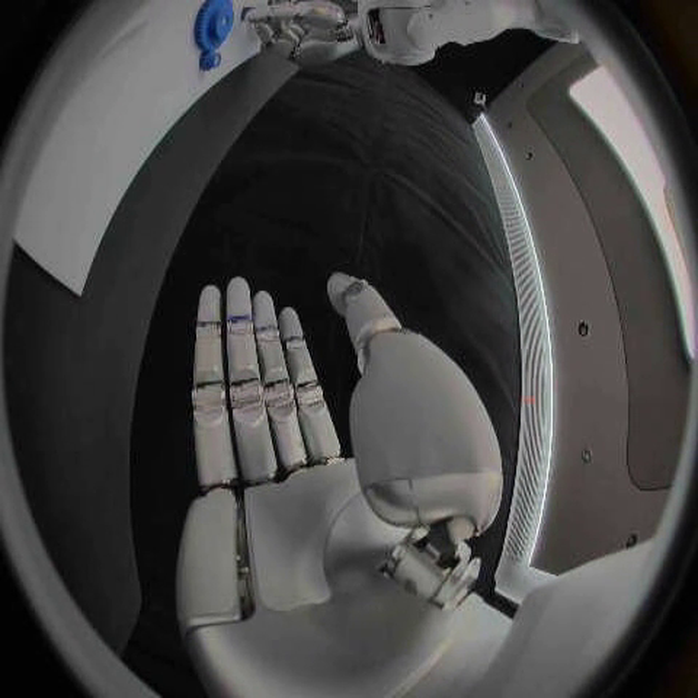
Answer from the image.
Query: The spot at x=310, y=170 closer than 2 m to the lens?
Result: Yep
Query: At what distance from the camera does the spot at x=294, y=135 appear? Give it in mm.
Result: 621
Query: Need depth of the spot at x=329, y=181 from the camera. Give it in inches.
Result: 25.7
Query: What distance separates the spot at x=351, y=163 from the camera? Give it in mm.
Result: 711
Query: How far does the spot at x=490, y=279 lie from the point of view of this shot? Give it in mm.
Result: 1024
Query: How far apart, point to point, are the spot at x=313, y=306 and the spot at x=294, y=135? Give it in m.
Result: 0.624
